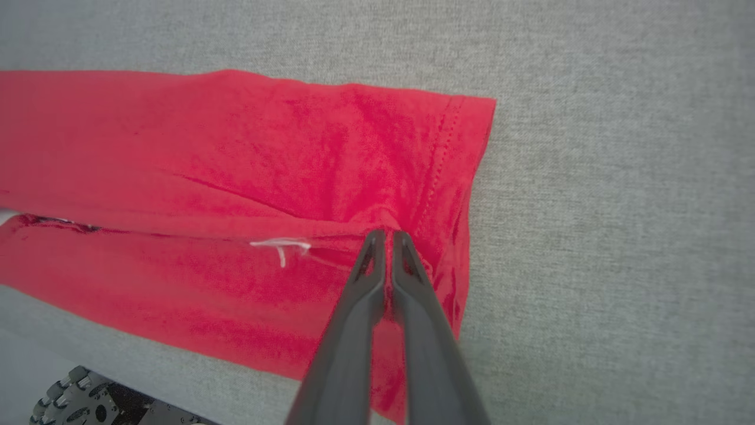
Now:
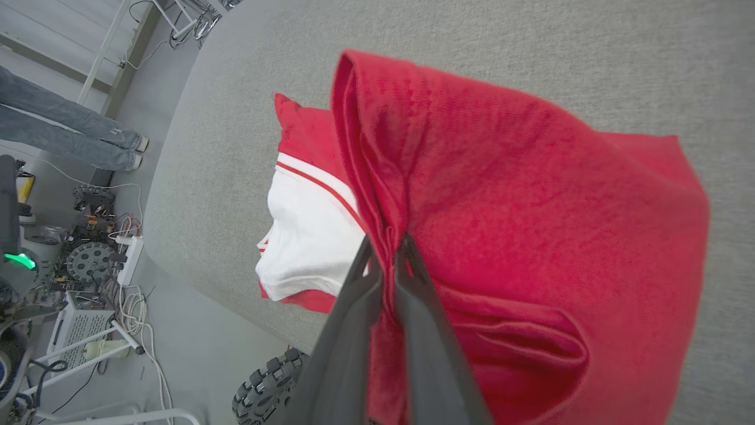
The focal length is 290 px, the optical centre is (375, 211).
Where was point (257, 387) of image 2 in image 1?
[57, 401]
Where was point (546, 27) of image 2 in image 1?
out of view
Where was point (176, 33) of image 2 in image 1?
out of view
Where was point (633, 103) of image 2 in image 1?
[293, 51]
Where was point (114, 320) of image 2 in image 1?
out of view
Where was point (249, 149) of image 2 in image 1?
out of view
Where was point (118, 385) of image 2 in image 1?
out of view
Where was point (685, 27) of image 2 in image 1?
out of view
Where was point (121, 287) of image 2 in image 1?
out of view
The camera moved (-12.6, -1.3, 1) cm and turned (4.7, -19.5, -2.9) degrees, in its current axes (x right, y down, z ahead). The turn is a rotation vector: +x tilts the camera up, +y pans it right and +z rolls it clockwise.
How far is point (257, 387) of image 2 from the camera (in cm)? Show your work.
Same point in image 1: (57, 401)
Lens distortion: too large to triangulate
Estimated depth: about 50.4 cm
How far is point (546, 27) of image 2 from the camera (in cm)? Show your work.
Same point in image 1: out of view, so can't triangulate
Estimated depth: about 18.7 cm
